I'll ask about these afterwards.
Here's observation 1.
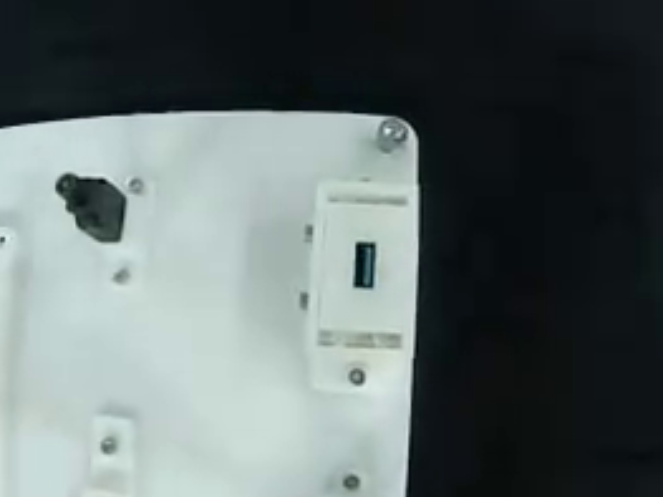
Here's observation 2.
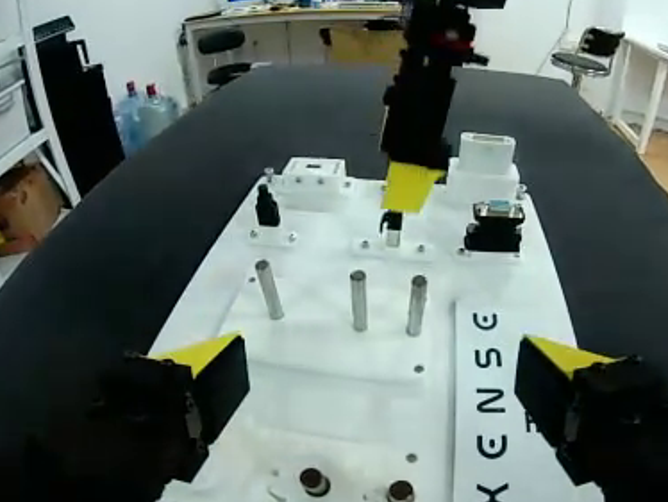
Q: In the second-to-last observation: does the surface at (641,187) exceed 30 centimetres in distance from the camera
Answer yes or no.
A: no
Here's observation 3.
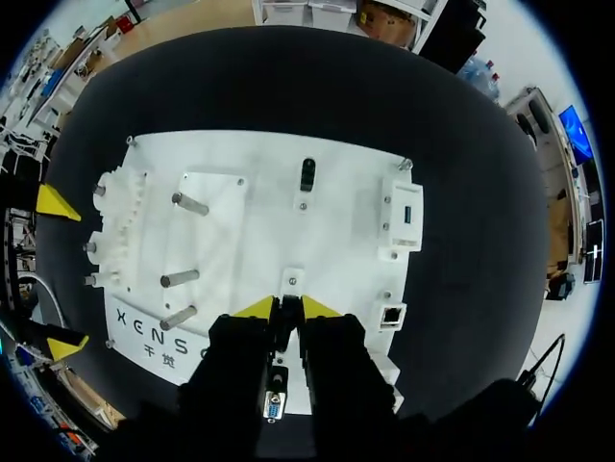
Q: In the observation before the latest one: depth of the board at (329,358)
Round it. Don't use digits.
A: twenty centimetres
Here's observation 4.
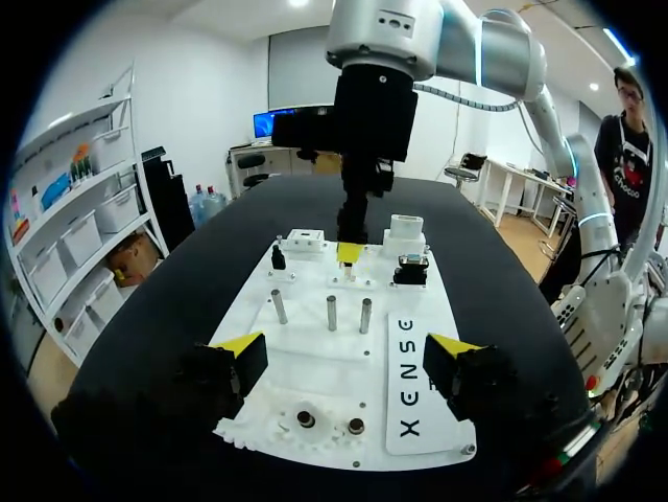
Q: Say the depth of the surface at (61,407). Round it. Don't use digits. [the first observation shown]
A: fifteen centimetres
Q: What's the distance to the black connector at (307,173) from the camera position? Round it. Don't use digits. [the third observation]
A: eleven centimetres
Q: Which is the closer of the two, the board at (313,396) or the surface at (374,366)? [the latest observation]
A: the board at (313,396)
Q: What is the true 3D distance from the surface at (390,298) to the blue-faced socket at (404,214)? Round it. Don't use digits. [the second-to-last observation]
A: seven centimetres
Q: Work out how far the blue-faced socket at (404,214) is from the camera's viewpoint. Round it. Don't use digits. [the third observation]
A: thirteen centimetres
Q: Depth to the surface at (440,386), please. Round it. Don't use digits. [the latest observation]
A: eight centimetres
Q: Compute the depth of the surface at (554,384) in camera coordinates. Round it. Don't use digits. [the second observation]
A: eight centimetres
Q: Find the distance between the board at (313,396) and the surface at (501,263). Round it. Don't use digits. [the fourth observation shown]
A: thirty-five centimetres
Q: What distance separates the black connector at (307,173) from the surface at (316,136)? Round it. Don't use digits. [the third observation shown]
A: seven centimetres
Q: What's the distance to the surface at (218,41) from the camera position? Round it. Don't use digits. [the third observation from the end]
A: one hundred ninety-two centimetres
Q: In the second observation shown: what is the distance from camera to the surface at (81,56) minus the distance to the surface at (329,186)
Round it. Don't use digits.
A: one hundred one centimetres
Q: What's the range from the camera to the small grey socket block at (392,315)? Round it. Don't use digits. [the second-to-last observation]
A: thirteen centimetres
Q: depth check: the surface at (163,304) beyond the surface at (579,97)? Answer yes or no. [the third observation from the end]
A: no
